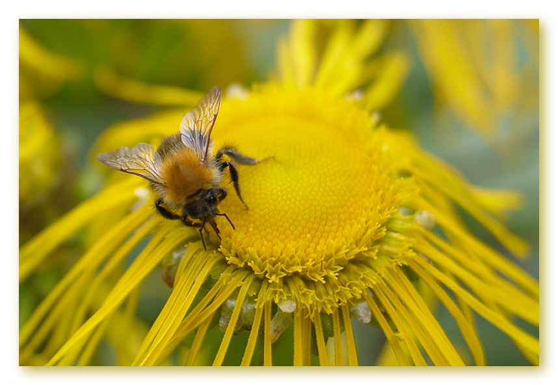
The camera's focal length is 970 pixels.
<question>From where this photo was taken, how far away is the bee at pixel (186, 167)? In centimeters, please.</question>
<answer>11.4 centimeters, roughly.</answer>
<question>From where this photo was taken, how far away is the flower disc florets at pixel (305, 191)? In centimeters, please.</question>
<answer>11.9 centimeters, roughly.</answer>
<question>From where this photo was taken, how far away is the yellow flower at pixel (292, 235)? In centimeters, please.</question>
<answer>11.6 centimeters, roughly.</answer>
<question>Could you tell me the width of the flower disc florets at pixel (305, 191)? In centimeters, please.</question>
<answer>Probably around 2.7 centimeters.</answer>
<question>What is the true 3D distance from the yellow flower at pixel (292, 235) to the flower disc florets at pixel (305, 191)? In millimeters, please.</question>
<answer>Roughly 6 millimeters.</answer>
